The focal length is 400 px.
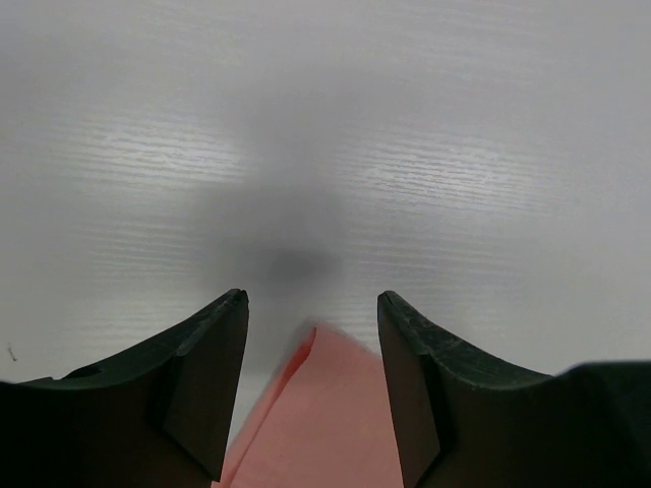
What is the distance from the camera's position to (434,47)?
164 millimetres

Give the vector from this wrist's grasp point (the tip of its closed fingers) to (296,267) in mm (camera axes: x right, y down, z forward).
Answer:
(-8, -8, 29)

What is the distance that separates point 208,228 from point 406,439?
115 mm

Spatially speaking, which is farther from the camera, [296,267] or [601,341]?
[601,341]

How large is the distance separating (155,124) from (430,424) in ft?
0.48

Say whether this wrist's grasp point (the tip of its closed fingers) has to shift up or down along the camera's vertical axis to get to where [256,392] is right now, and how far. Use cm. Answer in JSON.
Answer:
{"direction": "down", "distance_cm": 5.3}

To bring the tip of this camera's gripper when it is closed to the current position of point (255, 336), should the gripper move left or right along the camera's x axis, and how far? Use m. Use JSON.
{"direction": "left", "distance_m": 0.028}

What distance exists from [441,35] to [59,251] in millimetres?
182

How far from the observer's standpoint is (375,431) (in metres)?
0.20

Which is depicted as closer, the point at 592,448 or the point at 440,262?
the point at 592,448

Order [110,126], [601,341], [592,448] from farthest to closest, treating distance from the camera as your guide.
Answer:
[601,341] → [110,126] → [592,448]

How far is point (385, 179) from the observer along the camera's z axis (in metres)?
0.17

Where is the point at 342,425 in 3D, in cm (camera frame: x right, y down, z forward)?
(0.7, 8.9, 20.2)

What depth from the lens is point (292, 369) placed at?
0.19 m

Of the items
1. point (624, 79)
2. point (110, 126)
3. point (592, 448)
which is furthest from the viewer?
point (624, 79)

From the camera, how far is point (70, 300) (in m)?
0.17

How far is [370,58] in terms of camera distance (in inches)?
6.35

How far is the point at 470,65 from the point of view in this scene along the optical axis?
167 millimetres

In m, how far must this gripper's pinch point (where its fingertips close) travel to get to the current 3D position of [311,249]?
0.03

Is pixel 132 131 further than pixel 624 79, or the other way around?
pixel 624 79

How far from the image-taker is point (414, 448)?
0.09 metres

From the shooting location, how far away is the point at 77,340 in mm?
173

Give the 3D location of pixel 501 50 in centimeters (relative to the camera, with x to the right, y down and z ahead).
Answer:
(7.4, -8.5, 16.8)

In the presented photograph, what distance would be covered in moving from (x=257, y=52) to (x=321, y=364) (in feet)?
0.46

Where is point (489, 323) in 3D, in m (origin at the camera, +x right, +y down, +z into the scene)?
(0.081, 0.037, 0.199)

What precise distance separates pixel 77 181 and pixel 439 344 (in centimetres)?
15.0
